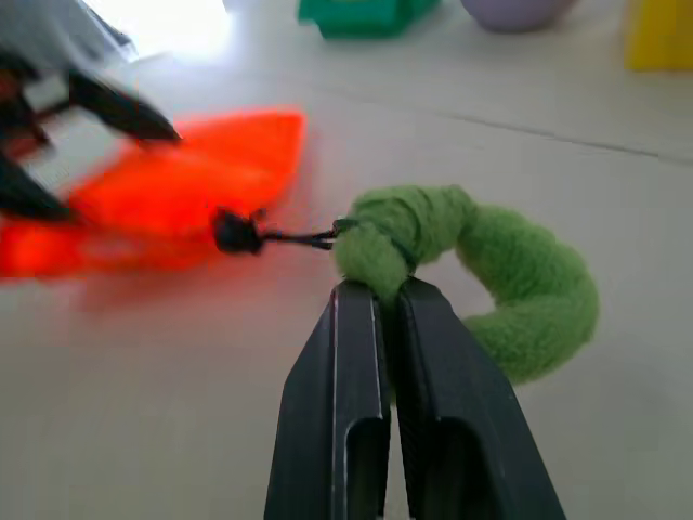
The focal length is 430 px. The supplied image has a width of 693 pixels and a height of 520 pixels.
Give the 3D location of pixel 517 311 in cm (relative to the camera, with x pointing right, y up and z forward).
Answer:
(4.0, -1.2, 9.6)

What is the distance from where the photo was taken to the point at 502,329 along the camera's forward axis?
0.303ft

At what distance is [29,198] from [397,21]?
392 millimetres

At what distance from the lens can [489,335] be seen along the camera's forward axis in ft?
0.299

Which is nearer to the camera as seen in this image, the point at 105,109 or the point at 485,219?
the point at 485,219

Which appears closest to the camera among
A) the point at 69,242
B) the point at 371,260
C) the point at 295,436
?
the point at 295,436

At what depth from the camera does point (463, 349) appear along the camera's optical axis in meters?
0.067

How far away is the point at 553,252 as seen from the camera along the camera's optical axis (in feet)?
0.327

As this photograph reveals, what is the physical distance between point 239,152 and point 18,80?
0.123 m

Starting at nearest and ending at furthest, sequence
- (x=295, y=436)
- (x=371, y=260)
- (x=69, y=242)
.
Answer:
(x=295, y=436), (x=371, y=260), (x=69, y=242)

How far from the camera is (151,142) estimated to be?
0.864 ft

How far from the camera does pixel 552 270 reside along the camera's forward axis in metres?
0.099

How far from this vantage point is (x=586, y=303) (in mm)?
97

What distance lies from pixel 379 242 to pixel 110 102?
0.234 meters

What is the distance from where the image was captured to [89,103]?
0.248 m

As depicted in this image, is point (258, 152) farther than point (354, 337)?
Yes

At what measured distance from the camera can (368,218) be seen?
9.4 centimetres

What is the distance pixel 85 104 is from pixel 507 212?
25.1 centimetres

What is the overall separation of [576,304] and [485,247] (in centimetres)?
2.4

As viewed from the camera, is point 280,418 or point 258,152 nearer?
point 280,418

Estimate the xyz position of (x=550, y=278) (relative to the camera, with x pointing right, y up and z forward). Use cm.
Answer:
(4.9, -0.5, 9.8)

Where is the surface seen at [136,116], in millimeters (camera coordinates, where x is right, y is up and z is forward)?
(-122, 86, 255)

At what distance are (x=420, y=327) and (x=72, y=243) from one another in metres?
0.221
